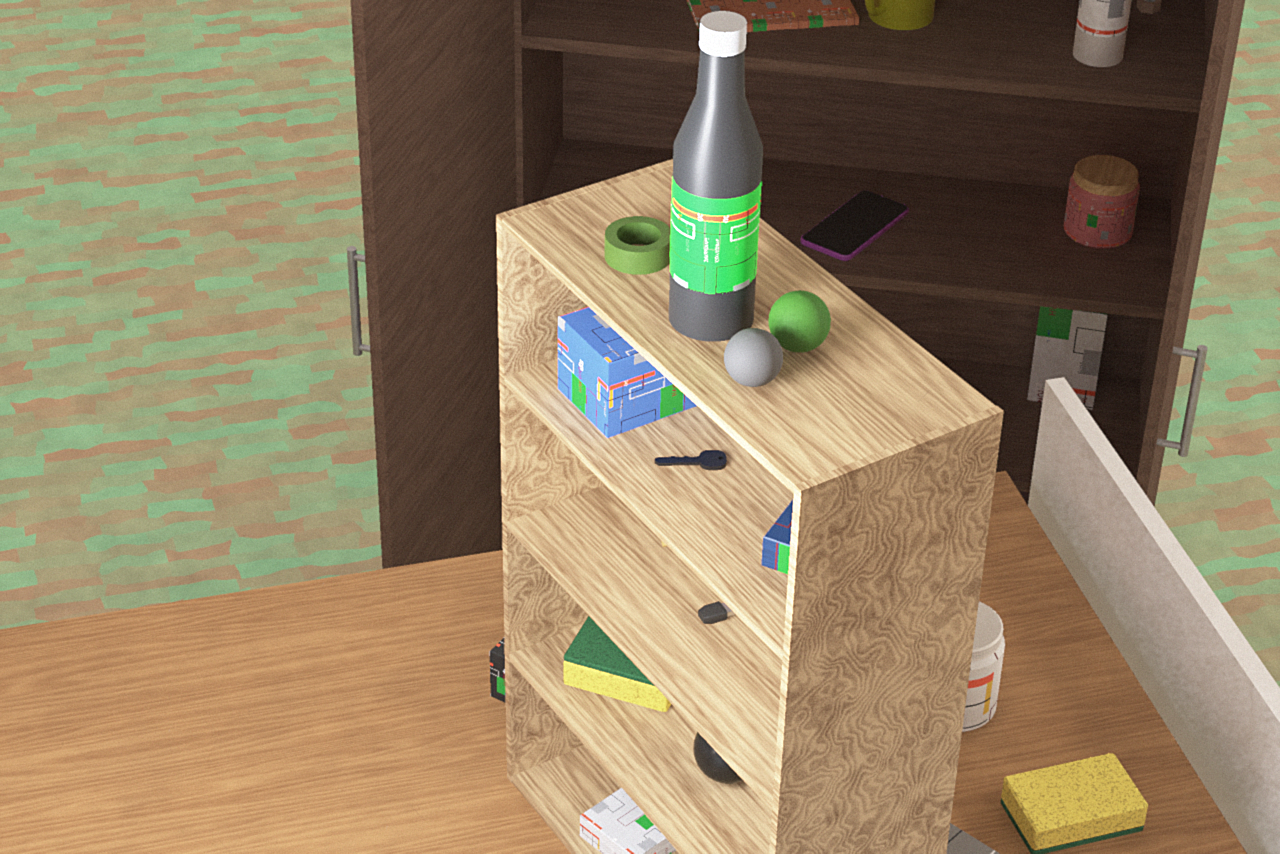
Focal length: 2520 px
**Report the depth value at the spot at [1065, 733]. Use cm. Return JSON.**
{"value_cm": 227}

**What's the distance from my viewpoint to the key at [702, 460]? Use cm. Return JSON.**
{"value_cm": 186}

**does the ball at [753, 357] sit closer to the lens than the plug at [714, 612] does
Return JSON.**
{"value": true}

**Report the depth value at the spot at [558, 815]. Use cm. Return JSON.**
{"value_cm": 217}

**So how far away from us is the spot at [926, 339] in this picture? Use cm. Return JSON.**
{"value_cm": 354}

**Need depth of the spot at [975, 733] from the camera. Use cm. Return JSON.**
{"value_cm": 227}

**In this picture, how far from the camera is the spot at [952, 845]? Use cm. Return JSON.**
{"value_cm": 212}

